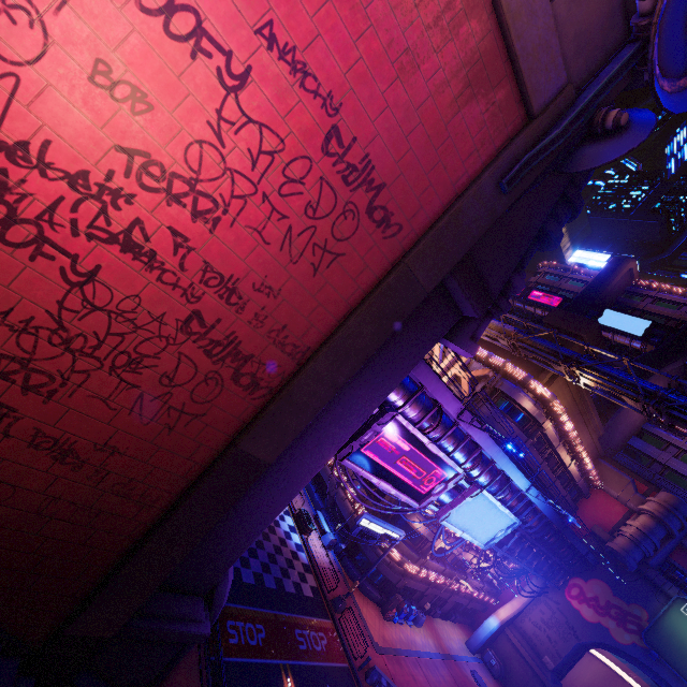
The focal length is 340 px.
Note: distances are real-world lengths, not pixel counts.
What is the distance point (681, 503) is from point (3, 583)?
1922 inches

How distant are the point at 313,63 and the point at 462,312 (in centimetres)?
823

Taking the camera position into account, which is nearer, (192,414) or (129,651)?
(192,414)

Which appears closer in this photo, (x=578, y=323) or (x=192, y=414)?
(x=192, y=414)

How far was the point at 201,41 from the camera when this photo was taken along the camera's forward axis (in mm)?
5621

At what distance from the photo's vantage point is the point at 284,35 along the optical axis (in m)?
6.07

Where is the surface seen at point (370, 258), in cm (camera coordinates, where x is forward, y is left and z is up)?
(848, -68, 211)

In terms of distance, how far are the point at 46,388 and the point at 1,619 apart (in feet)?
20.2

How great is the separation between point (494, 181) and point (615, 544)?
133 feet

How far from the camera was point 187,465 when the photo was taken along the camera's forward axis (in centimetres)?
850

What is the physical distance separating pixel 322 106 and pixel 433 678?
3707cm

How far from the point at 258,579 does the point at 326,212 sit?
75.3ft

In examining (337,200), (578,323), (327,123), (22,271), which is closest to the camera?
(22,271)

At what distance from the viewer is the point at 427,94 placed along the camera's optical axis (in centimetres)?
755

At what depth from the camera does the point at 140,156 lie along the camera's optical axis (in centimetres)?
584

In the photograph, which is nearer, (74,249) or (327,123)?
(74,249)

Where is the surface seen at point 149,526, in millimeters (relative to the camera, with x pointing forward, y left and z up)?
(8711, 4914, -4641)

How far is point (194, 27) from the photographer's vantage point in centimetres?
552

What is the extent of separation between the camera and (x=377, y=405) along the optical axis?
38.5 feet

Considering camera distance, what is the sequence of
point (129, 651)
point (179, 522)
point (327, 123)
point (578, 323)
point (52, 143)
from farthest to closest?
point (578, 323) → point (129, 651) → point (179, 522) → point (327, 123) → point (52, 143)

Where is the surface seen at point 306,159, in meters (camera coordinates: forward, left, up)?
(6.99, 0.75, 3.75)

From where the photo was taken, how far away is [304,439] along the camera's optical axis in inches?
430

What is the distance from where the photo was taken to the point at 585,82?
31.3 feet
